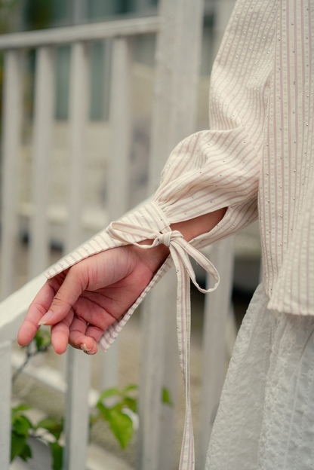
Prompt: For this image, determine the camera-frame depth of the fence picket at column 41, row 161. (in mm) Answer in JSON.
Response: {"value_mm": 1137}

